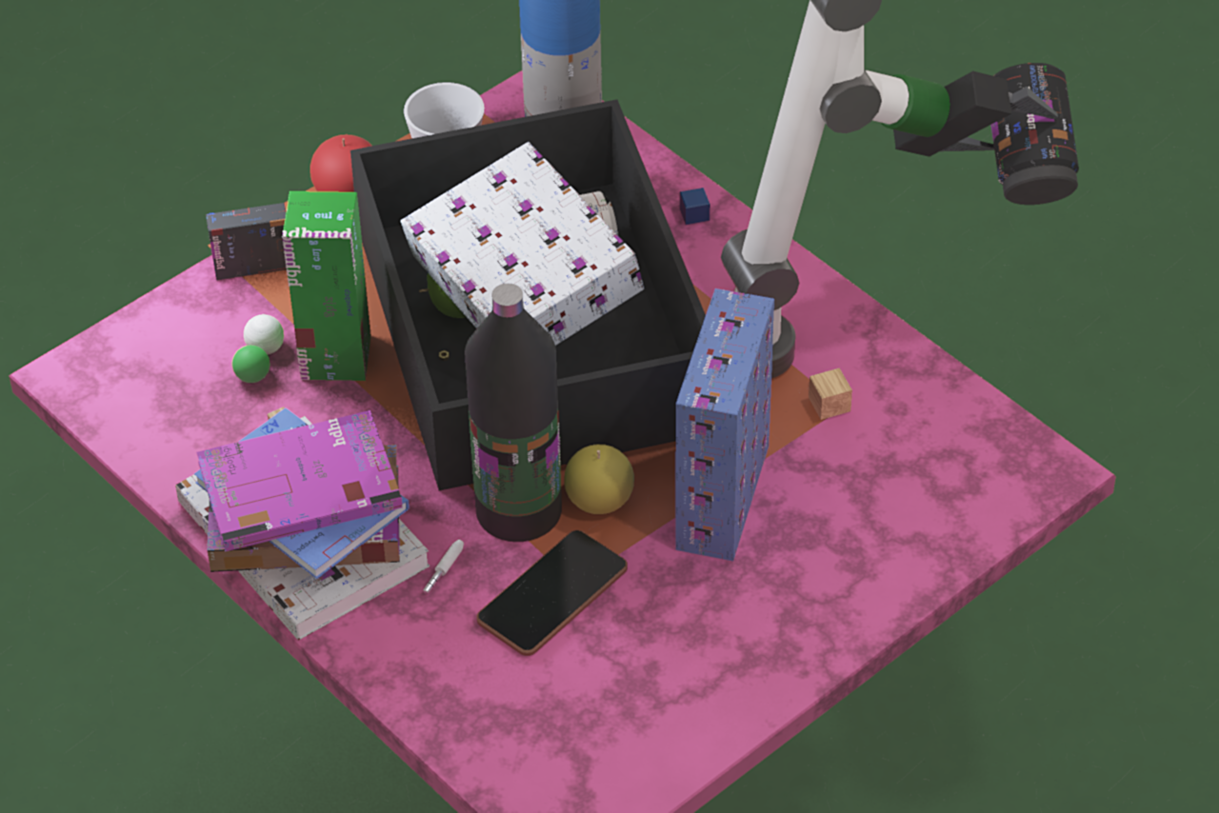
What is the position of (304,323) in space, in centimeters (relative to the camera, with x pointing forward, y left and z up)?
(319.4, 31.7, 8.7)

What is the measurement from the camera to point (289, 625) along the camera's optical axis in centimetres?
302.3

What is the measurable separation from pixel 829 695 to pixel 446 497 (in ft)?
1.498

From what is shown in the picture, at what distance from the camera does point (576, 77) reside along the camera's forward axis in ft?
11.155

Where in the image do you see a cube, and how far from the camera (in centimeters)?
(694,206), 339.2 centimeters

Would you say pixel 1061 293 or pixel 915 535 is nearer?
pixel 915 535

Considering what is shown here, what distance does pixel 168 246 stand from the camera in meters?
4.572

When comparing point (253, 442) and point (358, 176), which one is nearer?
point (253, 442)

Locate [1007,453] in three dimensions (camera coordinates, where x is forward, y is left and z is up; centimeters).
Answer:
(317.5, -41.1, -4.9)

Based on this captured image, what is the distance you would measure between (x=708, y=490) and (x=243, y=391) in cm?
54.7

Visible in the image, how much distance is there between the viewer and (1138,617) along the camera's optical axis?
160.22 inches

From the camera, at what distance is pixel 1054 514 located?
10.228 feet

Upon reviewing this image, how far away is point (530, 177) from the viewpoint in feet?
10.629

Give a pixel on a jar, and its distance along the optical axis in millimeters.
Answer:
[1036,140], 3141 millimeters

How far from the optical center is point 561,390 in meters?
3.090

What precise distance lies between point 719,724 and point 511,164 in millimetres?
676

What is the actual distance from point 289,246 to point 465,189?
22.7cm

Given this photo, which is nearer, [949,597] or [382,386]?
[949,597]

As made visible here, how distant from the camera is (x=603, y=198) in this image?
10.931ft
